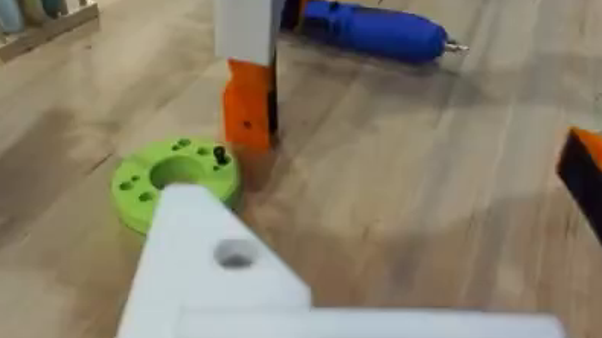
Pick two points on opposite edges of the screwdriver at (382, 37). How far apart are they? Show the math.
Real span ≈ 4.3 cm
Edge pixels: (379, 55), (388, 12)
Span in the image = √((388 - 379)² + (55 - 12)²) = 44 px
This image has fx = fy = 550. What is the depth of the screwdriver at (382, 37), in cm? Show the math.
Depth = focal length × real span / span in the image = 550 × 4.3 / 44 = 53.8 cm
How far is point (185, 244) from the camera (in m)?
0.135
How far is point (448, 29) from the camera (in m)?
0.615
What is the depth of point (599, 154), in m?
0.178
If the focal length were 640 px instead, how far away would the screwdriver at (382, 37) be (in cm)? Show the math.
Depth = focal length × real span / span in the image = 640 × 4.3 / 44 = 62.5 cm
